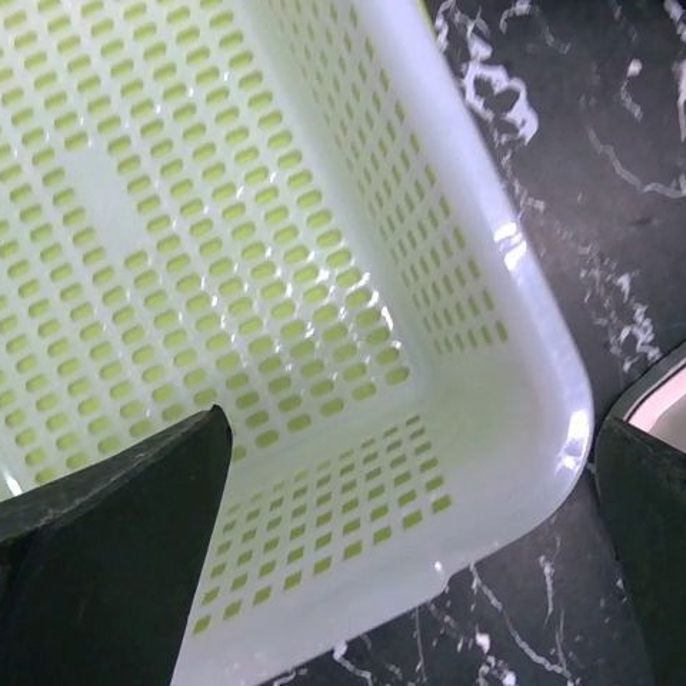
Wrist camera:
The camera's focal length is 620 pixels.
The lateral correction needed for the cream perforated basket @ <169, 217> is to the left.
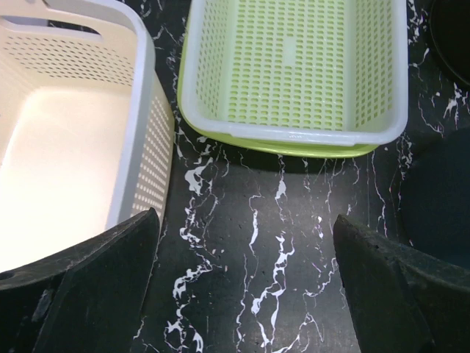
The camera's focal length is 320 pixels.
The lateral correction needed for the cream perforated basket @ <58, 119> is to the left.
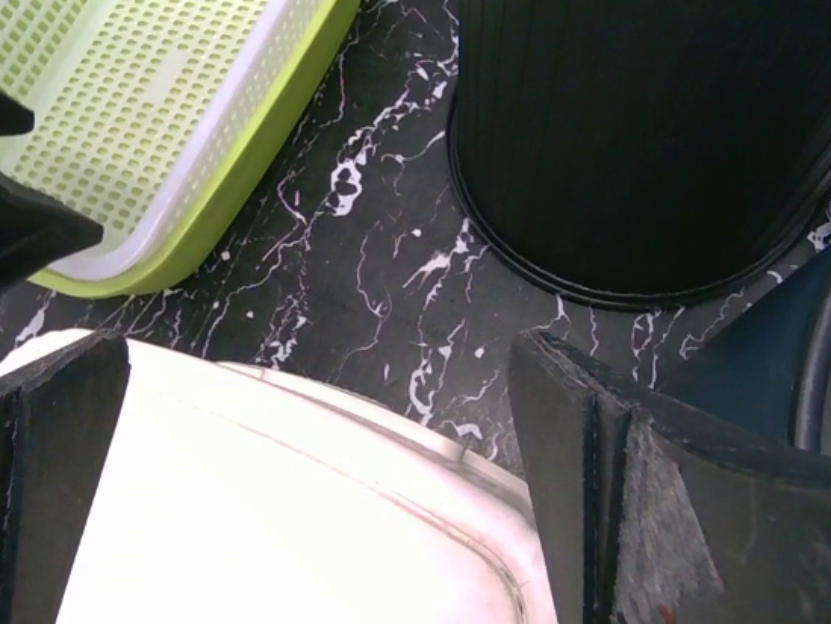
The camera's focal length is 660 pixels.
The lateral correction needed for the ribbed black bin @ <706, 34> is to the right.
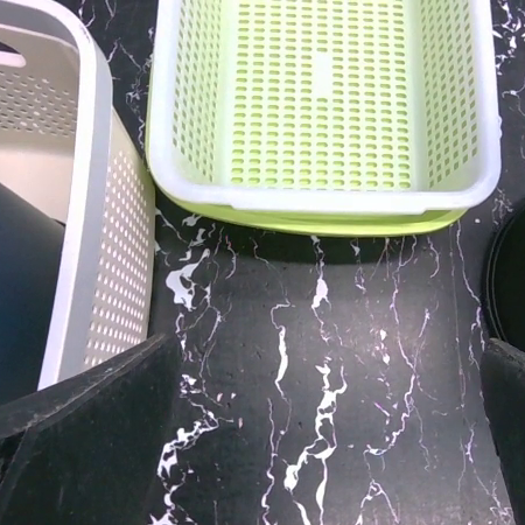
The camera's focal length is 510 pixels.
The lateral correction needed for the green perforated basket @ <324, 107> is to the left.
